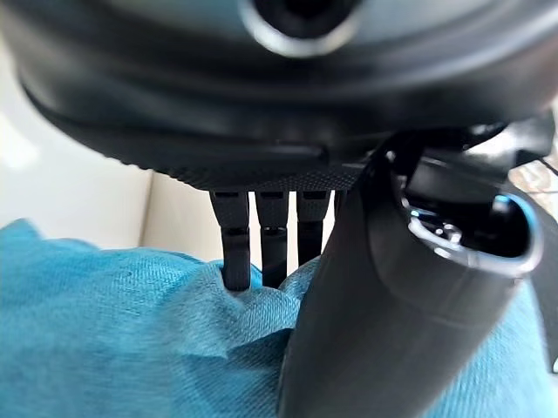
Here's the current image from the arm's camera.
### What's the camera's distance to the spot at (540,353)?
8.5cm

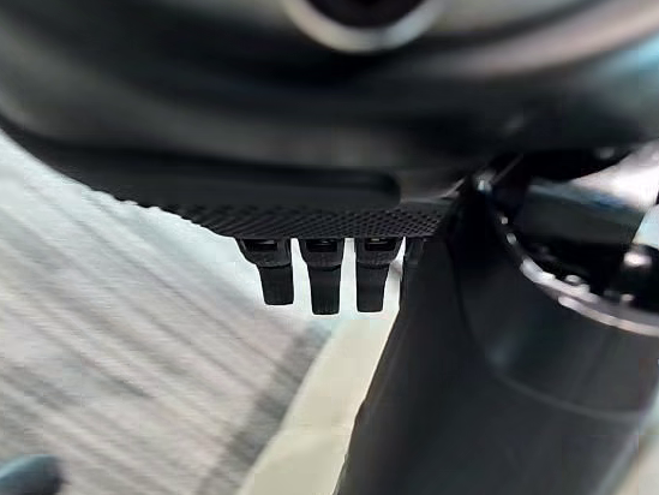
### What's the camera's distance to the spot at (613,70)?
4.5cm

